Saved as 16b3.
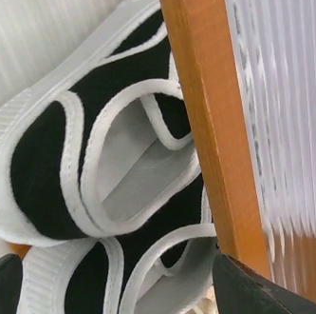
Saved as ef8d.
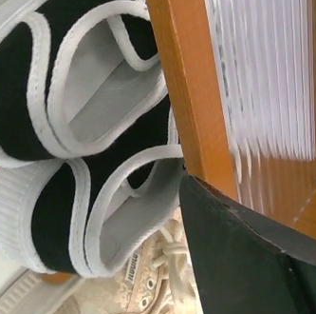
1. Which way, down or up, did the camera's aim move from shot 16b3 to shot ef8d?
Down
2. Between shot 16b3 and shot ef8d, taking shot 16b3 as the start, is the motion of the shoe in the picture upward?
Yes
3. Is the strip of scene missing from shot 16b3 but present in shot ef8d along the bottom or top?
Bottom
